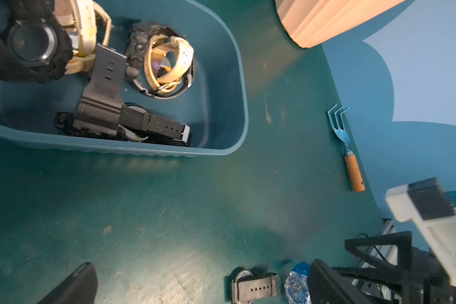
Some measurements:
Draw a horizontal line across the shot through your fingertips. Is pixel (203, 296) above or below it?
Pixel (203, 296) appears below the fingertips in the shot.
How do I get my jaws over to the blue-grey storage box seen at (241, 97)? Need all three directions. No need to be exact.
Go 4 centimeters to the right, 2 centimeters up and 18 centimeters forward.
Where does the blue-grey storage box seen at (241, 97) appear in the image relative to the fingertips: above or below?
The blue-grey storage box seen at (241, 97) appears above the fingertips in the image.
